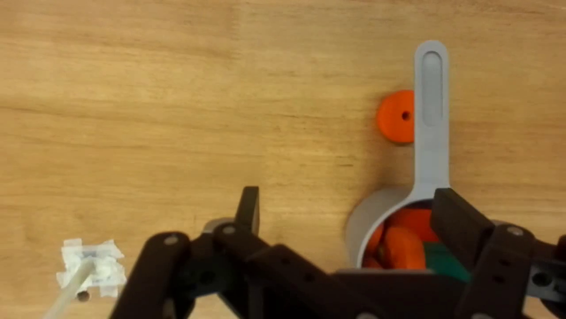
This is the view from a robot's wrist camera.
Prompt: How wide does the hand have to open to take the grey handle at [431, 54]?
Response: Approximately 1.9 centimetres.

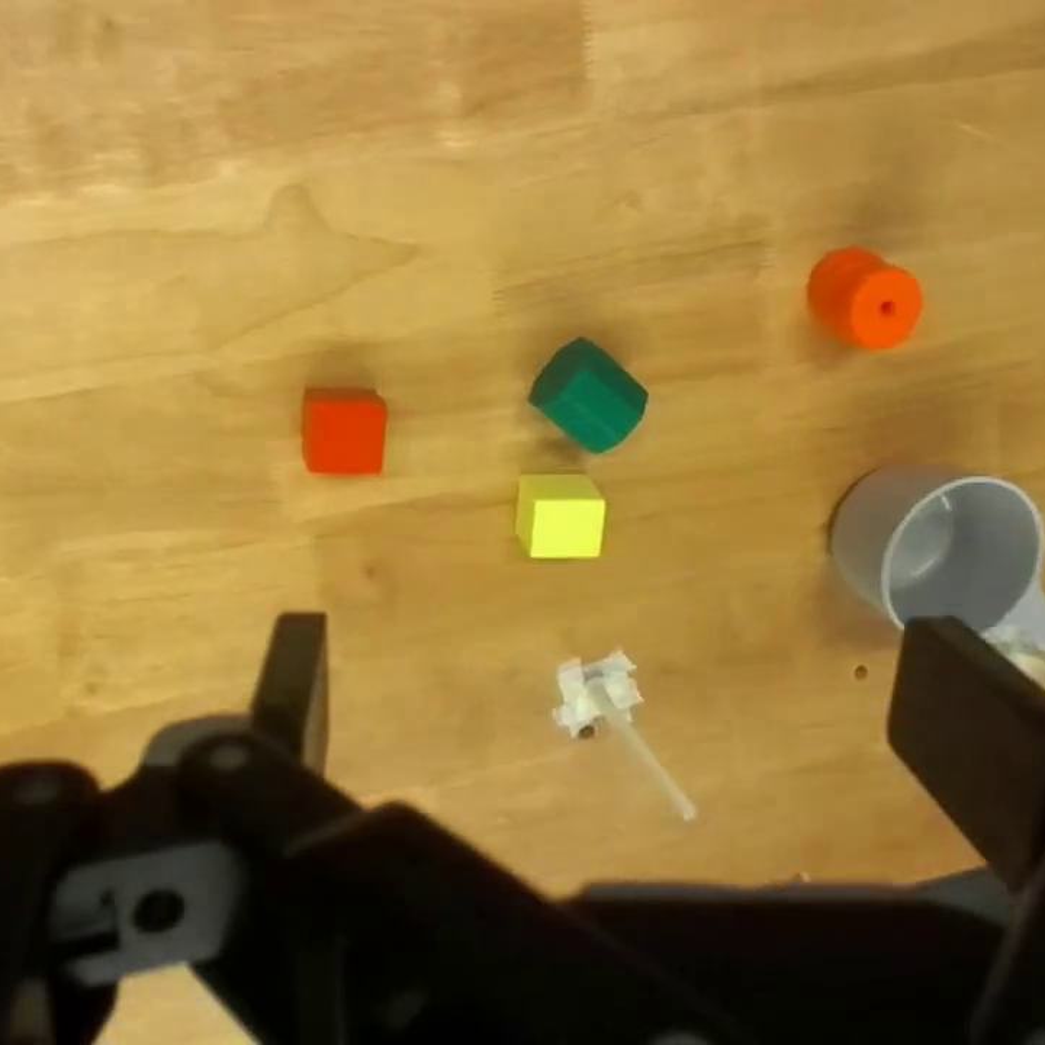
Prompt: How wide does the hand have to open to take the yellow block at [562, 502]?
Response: Approximately 4.0 centimetres.

